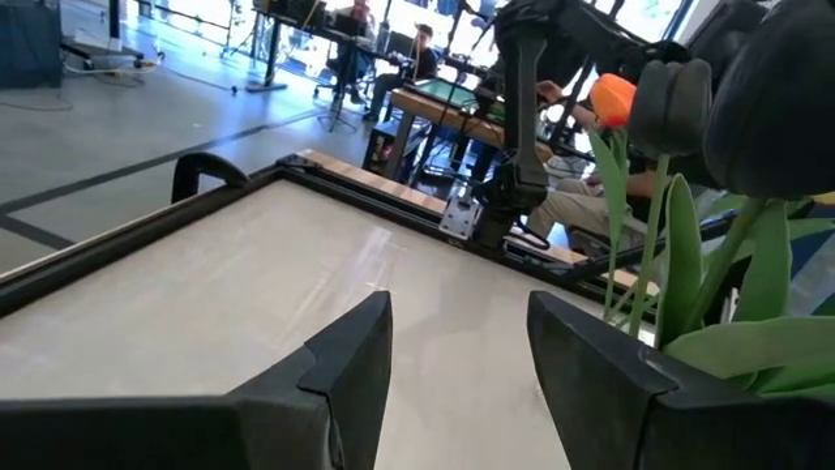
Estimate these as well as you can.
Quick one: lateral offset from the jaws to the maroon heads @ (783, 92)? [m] right by 0.069 meters
